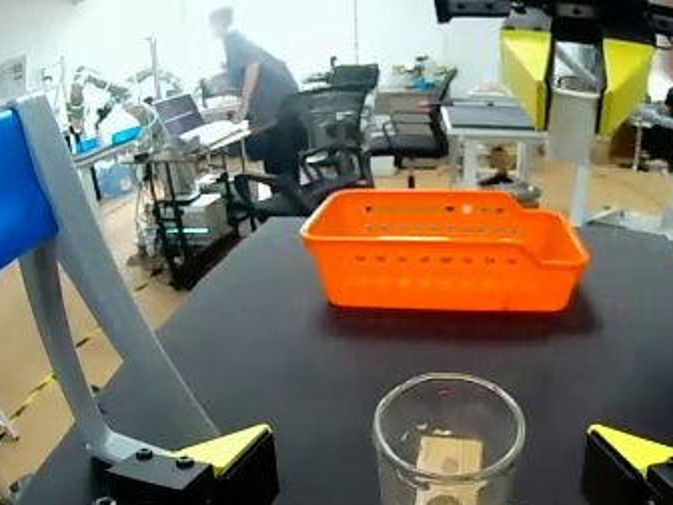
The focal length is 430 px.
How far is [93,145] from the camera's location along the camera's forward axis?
9.796 feet

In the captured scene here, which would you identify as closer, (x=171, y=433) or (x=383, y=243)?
(x=171, y=433)

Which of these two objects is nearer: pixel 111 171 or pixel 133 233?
pixel 133 233

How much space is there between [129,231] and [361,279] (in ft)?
10.994

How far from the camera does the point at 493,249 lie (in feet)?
1.237

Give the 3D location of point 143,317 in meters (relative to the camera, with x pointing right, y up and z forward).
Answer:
(-0.108, -0.033, 0.215)

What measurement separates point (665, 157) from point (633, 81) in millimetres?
4789

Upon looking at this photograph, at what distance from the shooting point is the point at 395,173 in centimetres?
342.1

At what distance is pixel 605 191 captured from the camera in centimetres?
303.9

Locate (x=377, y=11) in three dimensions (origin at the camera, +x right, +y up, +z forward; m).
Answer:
(0.356, 2.917, 4.542)

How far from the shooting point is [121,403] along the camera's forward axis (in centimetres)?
36.2

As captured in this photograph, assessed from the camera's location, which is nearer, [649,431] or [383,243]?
[649,431]

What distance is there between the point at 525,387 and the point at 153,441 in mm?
324

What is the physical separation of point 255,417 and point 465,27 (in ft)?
16.787

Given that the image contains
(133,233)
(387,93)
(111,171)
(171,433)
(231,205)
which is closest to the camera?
(171,433)

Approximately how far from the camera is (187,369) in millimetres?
401

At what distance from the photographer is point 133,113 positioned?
2.394m

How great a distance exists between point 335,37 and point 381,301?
16.867ft

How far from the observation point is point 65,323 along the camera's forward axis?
0.242 m

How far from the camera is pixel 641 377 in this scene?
0.295m

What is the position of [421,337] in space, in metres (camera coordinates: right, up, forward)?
(0.082, -0.083, 0.401)

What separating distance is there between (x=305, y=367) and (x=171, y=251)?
81.73 inches

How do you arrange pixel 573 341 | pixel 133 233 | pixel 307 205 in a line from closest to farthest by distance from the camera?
pixel 573 341 → pixel 307 205 → pixel 133 233
